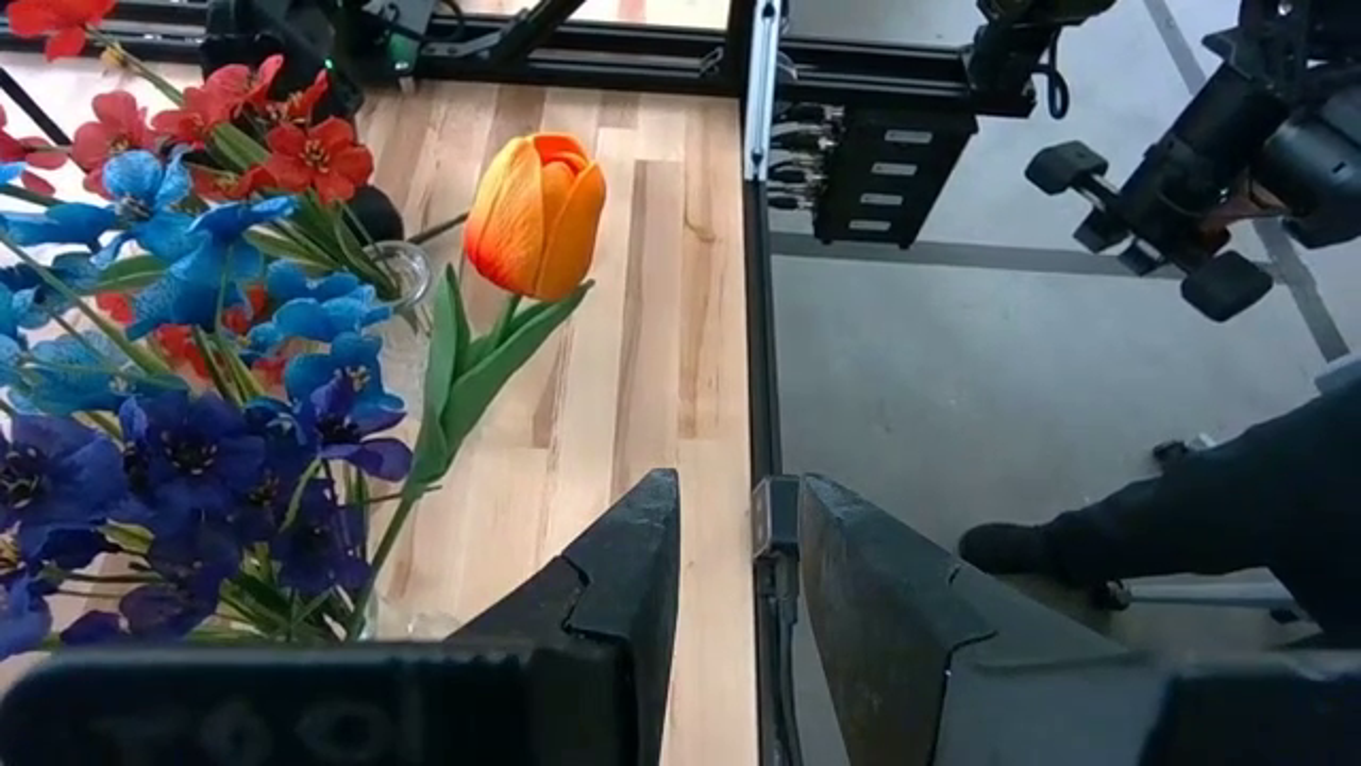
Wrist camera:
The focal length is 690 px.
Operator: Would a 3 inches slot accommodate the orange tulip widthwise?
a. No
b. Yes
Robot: b.
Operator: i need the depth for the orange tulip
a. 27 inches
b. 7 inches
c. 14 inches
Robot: b.
